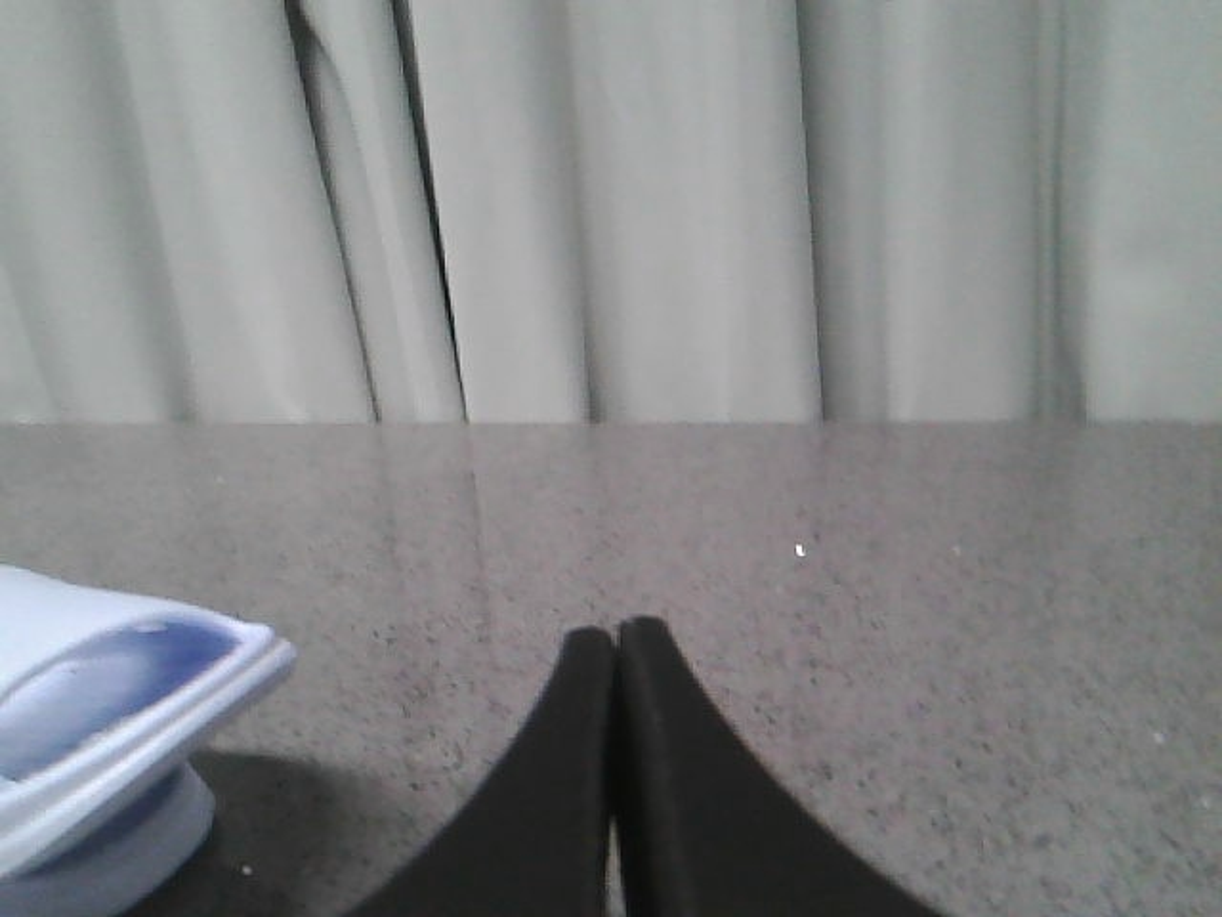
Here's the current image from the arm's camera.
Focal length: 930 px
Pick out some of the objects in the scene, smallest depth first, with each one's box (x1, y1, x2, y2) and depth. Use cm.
1. white plastic container: [0, 565, 296, 917]; 25.1 cm
2. white curtain: [0, 0, 1222, 420]; 70.9 cm

